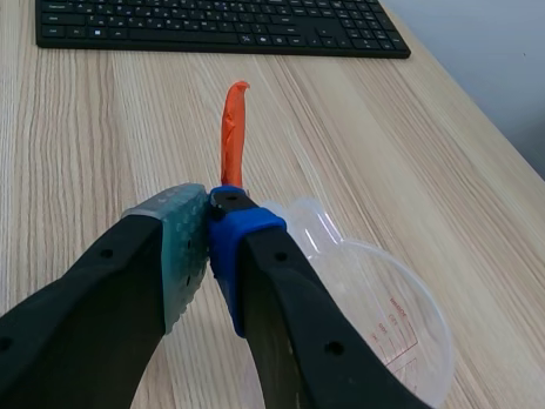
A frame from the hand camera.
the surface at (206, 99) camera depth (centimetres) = 42.1
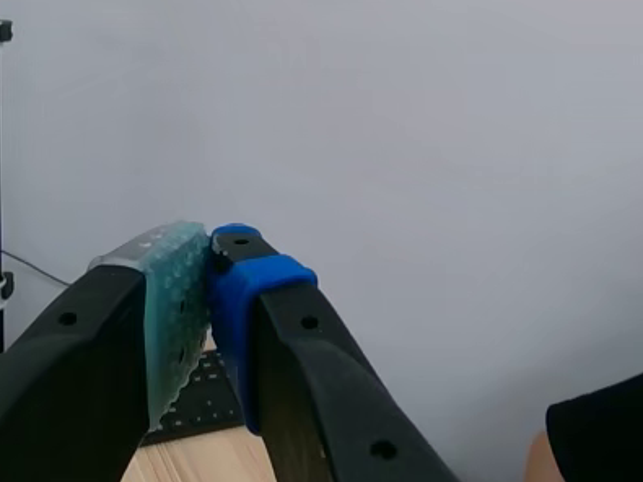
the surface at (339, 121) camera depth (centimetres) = 73.9
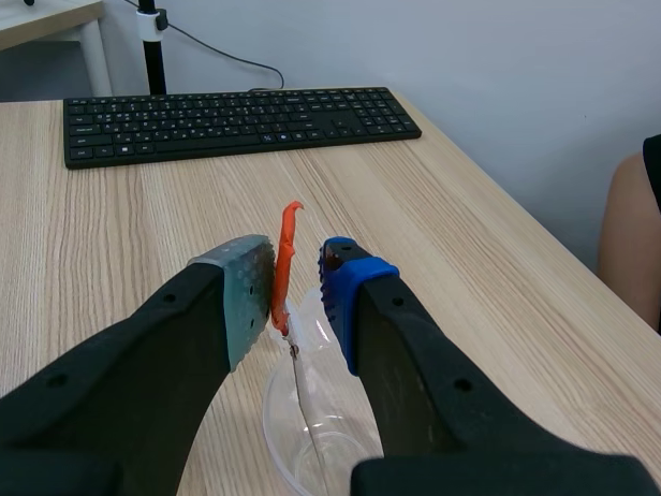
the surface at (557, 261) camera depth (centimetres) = 42.3
